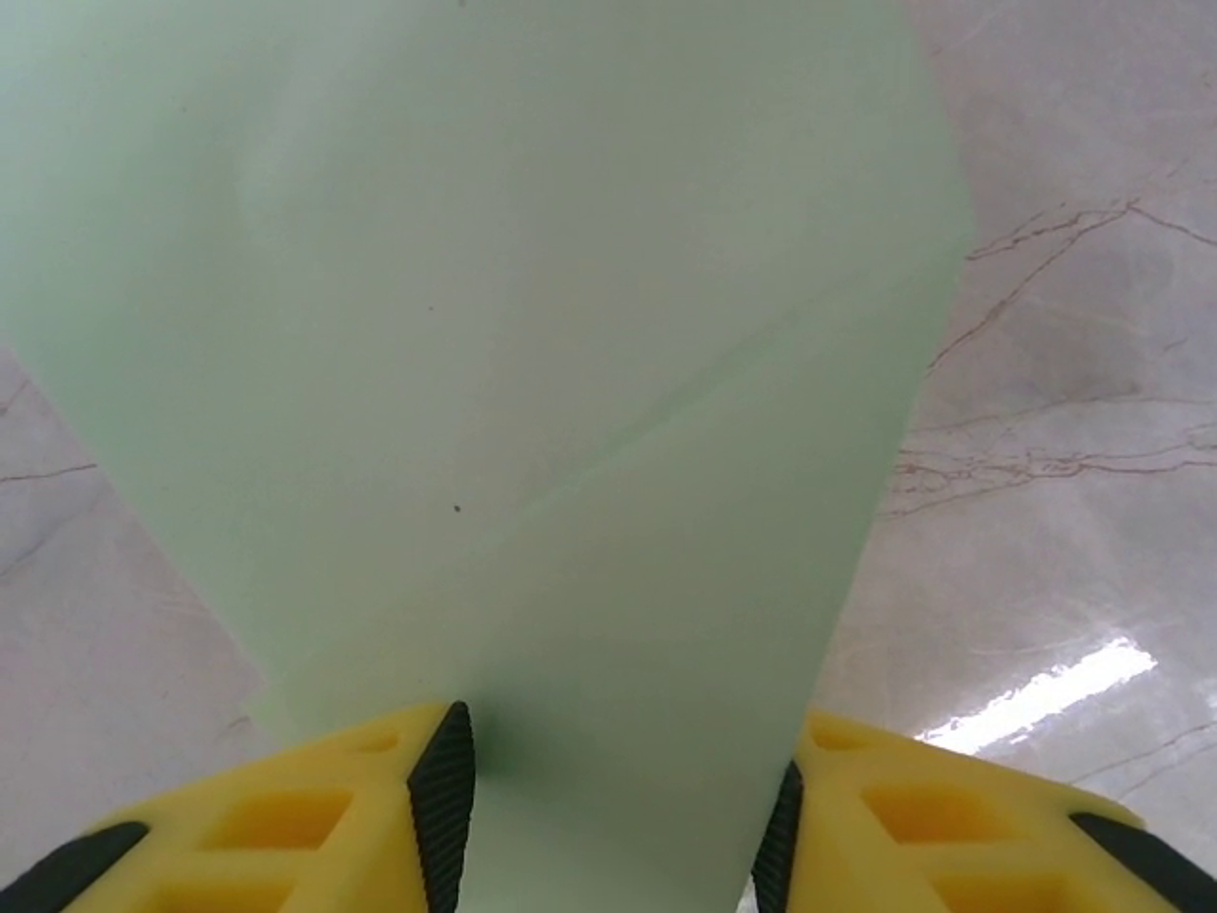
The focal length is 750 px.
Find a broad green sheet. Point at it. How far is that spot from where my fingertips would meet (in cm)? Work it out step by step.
Where the fingertips would meet: pixel (604, 741), depth ≈ 9.3 cm
Broad green sheet: pixel (487, 333), depth ≈ 11.1 cm
Ahead = object depth - fingertip depth = 11.1 - 9.3 = 1.8 cm
Right of the fingertips ≈ -1.7 cm
Down from the fingertips ≈ -5.4 cm
Total distance = √(ahead² + right² + down²) = √(1.8² + (-1.7)² + (-5.4)²) = 5.9 cm
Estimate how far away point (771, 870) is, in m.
0.08
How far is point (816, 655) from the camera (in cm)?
10.9
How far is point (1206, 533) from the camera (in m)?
0.10
